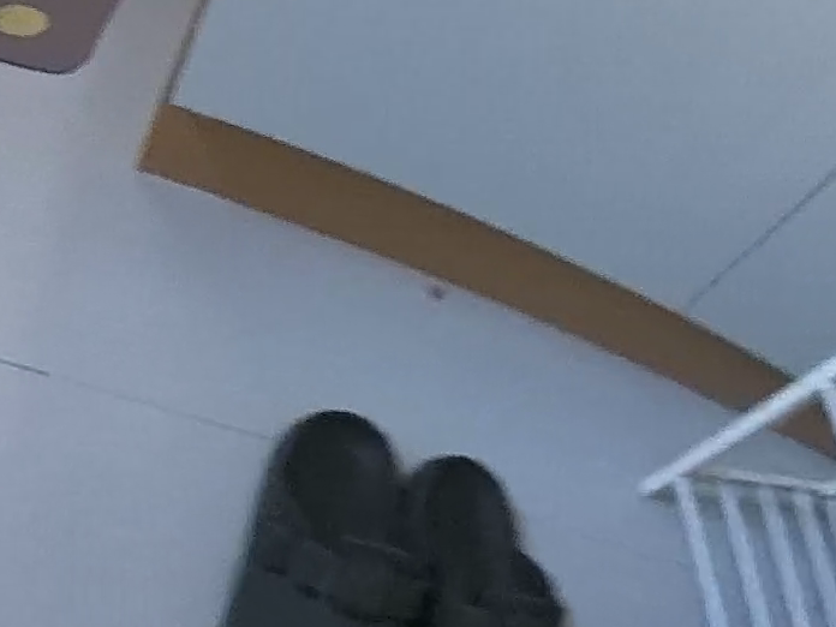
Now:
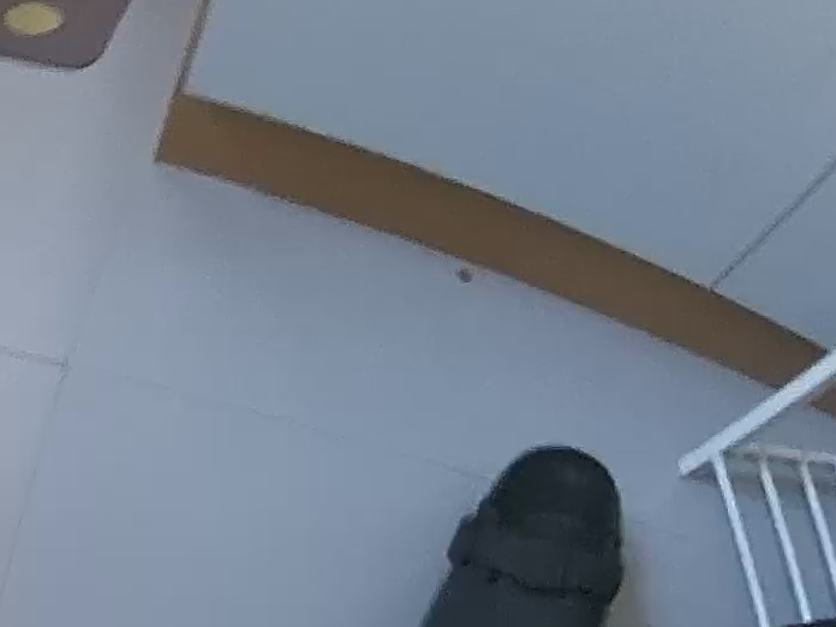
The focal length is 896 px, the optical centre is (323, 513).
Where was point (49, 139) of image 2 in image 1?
[31, 144]
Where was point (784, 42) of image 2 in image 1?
[765, 77]
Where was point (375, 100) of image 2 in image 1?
[358, 118]
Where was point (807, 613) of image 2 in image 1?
out of view
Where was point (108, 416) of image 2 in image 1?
[85, 424]
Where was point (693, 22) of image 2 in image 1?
[677, 54]
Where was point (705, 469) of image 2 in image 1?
[667, 490]
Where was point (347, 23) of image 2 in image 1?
[336, 41]
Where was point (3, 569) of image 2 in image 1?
out of view
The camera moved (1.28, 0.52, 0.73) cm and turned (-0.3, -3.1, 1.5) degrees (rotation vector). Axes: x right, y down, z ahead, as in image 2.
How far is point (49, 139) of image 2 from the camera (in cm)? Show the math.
Same point in image 1: (31, 144)
Lens distortion: too large to triangulate
Estimated depth ≈ 60.8 cm
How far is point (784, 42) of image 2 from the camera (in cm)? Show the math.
Same point in image 1: (765, 77)
Lens distortion: too large to triangulate
Estimated depth ≈ 46.1 cm
